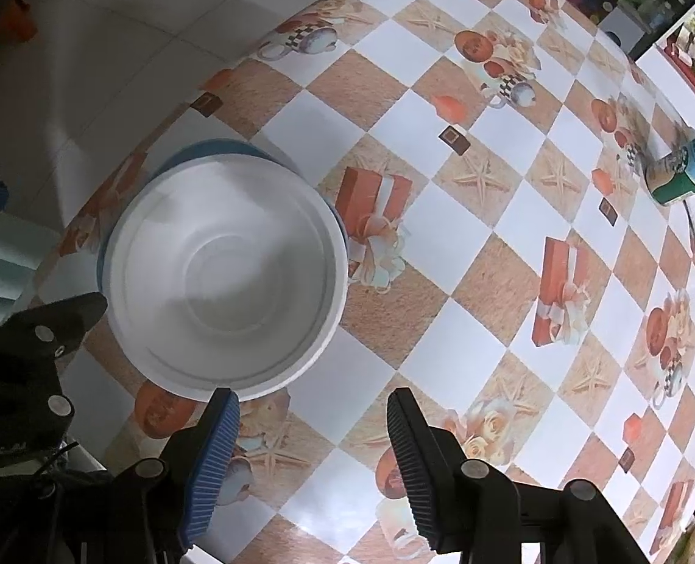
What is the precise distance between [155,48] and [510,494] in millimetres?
1276

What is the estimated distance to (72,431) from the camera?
0.682ft

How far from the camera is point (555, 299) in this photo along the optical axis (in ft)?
0.913

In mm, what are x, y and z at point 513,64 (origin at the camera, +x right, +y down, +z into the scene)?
(180, -230, 321)

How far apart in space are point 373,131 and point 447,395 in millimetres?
207

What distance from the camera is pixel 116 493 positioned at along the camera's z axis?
0.056m

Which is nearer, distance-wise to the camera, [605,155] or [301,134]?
[301,134]

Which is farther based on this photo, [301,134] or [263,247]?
[301,134]

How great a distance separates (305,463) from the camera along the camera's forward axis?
0.763 feet

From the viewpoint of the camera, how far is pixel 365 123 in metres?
0.280

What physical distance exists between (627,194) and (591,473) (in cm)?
28.1

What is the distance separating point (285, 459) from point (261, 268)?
129mm

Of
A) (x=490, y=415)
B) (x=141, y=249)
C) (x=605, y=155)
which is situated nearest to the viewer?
(x=141, y=249)

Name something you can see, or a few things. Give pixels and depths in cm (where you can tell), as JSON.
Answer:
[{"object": "table", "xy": [523, 140], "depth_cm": 30.2}, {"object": "blue plate", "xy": [212, 149]}, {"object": "white bowl", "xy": [228, 274], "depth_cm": 22.5}, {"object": "blue-and-green bottle", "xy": [687, 171]}]

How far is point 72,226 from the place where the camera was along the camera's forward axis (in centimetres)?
23.5

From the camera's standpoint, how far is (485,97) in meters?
0.305

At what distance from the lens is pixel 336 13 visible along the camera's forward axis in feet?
0.960

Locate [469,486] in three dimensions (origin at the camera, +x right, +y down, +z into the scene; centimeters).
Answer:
(2.7, 4.3, 6.9)
